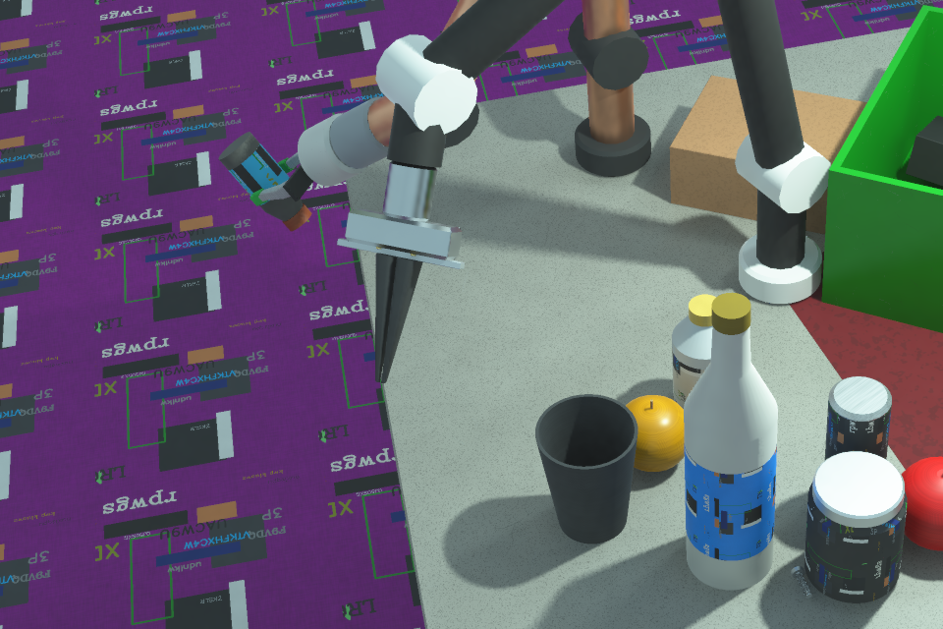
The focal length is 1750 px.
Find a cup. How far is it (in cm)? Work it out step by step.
Position in the image: (587, 443)
Endpoints: (573, 538), (591, 394)
Size in the image = √((591 - 573)² + (538 - 394)²) = 145 px
Physical size ≈ 13.2 cm
Depth = focal length · physical size / size in the image = 1750 · 13.2 / 145 = 159.3 cm
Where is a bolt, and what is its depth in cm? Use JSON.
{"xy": [799, 575], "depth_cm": 151.5}
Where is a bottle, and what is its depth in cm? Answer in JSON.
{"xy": [264, 177], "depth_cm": 182.2}
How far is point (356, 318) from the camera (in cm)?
293.9
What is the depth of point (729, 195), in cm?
187.0
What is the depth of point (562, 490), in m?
1.524
